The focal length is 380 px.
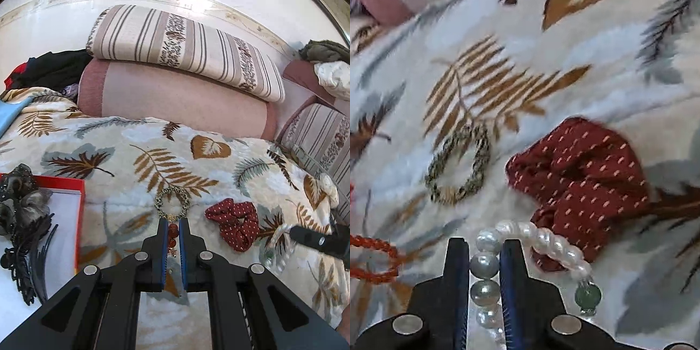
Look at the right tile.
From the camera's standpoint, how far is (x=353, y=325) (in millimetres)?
259

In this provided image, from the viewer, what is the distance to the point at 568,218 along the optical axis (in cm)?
19.7

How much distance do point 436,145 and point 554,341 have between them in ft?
0.889

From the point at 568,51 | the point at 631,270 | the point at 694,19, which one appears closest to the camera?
the point at 631,270

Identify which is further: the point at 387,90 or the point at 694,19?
the point at 387,90

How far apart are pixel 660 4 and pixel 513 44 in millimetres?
143

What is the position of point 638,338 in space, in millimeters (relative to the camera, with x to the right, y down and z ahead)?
(58, 81, 172)

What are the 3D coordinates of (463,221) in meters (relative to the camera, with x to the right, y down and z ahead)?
(-0.044, 0.033, 0.267)

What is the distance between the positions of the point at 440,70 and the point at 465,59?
0.113ft

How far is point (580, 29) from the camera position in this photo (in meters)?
0.310

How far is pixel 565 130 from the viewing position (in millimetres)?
232

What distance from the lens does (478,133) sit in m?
0.307

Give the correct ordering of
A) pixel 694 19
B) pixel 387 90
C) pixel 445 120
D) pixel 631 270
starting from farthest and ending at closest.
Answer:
1. pixel 387 90
2. pixel 445 120
3. pixel 694 19
4. pixel 631 270

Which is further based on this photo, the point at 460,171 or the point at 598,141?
the point at 460,171

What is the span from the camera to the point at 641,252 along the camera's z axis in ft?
0.643

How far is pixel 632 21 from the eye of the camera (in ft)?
0.940

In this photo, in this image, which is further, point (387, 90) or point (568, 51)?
point (387, 90)

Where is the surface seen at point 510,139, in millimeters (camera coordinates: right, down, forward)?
(-10, -26, 280)

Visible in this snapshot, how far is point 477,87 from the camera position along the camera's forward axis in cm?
34.1

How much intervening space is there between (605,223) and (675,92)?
10.8 cm

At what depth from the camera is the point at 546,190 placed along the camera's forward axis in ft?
0.722

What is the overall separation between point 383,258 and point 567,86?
0.642ft

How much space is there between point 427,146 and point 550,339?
277 mm
